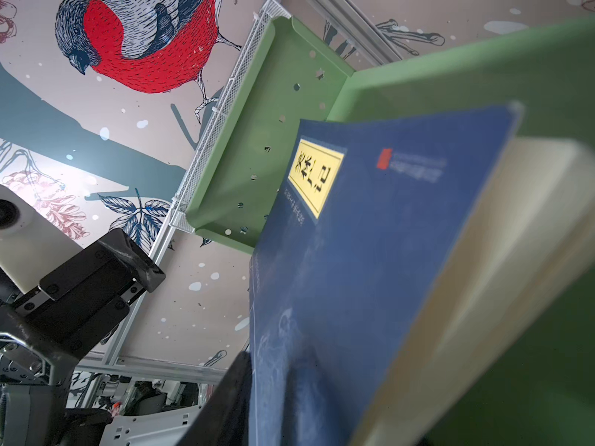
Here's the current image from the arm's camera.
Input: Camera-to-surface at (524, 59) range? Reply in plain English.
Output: The z-distance from the camera to the surface at (524, 59) is 10 cm.
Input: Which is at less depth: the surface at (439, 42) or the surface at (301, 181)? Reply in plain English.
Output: In this photo, of the surface at (439, 42) and the surface at (301, 181), the one closer to the camera is the surface at (301, 181).
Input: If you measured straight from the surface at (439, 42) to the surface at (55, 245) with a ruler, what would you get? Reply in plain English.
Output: The distance from the surface at (439, 42) to the surface at (55, 245) is 66 cm.
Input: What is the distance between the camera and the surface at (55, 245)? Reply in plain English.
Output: The camera's distance to the surface at (55, 245) comes out to 23 cm.
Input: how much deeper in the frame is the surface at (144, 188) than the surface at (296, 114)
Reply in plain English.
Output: The extra depth of the surface at (144, 188) over the surface at (296, 114) is 35 cm.
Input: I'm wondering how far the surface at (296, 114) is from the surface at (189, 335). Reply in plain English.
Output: The surface at (189, 335) and the surface at (296, 114) are 76 cm apart.
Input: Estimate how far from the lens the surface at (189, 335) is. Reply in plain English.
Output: The z-distance from the camera to the surface at (189, 335) is 78 cm.
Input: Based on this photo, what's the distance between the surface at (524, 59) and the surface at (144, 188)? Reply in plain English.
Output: The distance from the surface at (524, 59) to the surface at (144, 188) is 67 cm.
